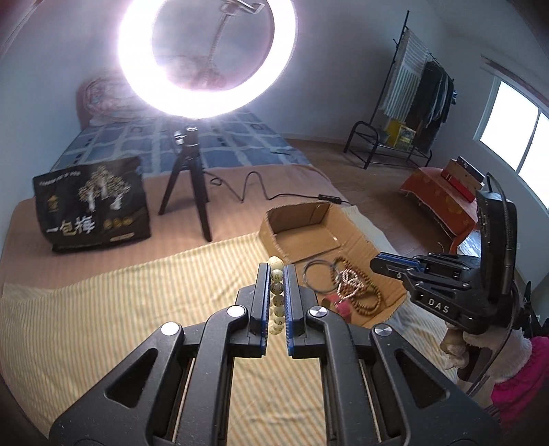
Operator: What's the distance to pixel (245, 125) from the camera position? Roughly is fine.
Robot: 1.0 m
Operator: Work out whether pixel (343, 74) or pixel (193, 117) is the more distant one.
Robot: pixel (343, 74)
Operator: Check: pixel (334, 292) nearer than 0.2 m to camera?
Robot: nope
Operator: Judge whether pixel (442, 222) lies more than 2 m away from the camera.
Robot: nope
Operator: I'm wondering how far pixel (334, 292) is from pixel (340, 70). Roughly is fine.
Robot: 2.0 m
